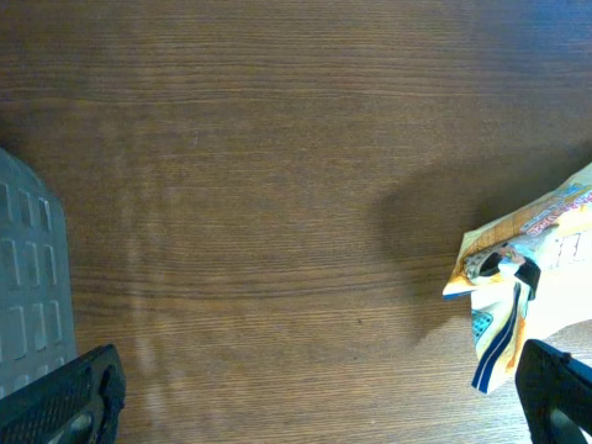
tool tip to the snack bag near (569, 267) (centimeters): 27.5
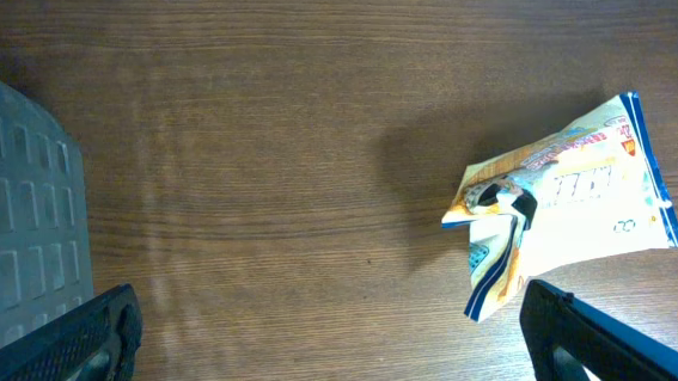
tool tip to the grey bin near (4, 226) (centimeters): 20.7
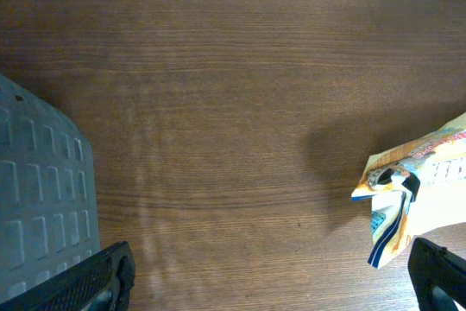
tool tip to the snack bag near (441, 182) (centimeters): 27.0
